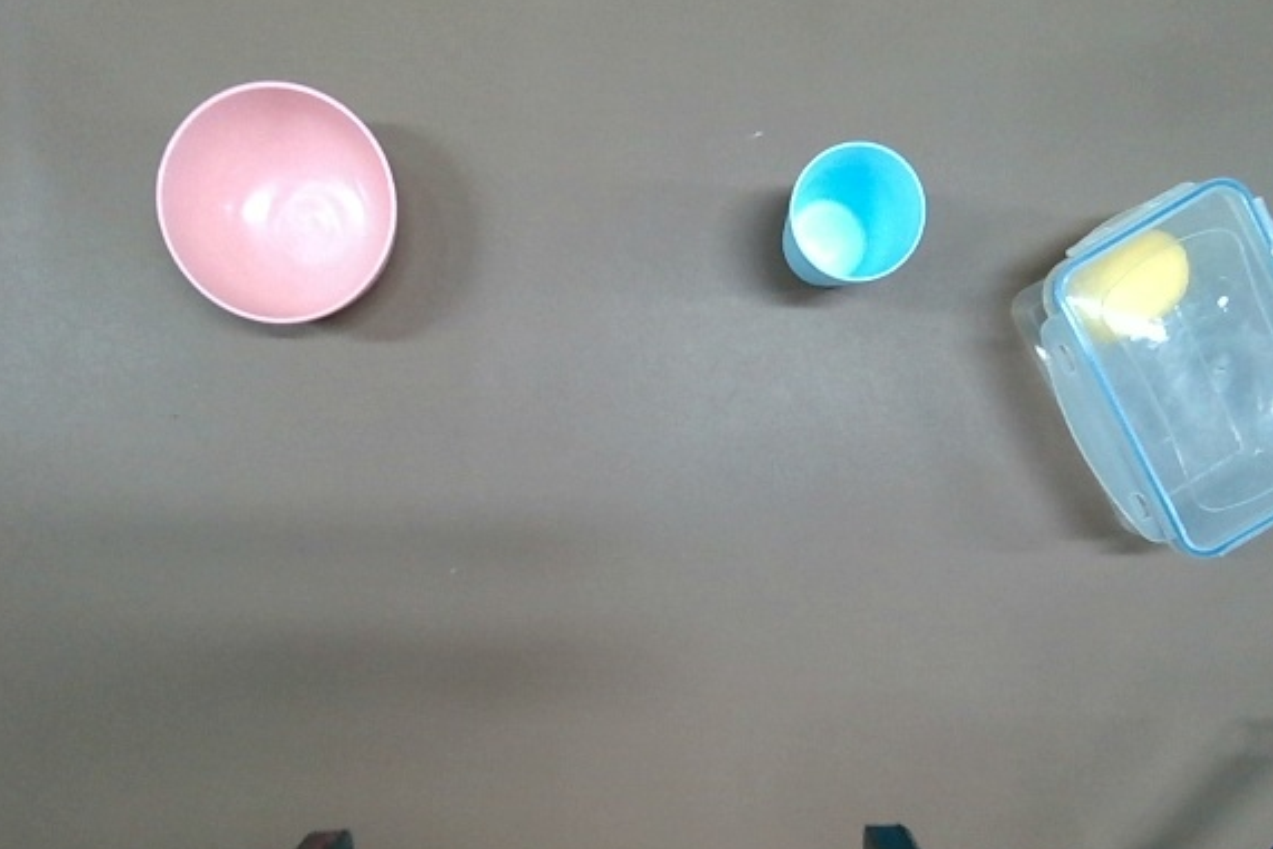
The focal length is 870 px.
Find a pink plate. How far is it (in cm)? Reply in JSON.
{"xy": [275, 197], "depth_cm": 53.0}
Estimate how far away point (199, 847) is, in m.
0.59
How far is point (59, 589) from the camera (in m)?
0.57
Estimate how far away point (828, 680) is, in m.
0.59
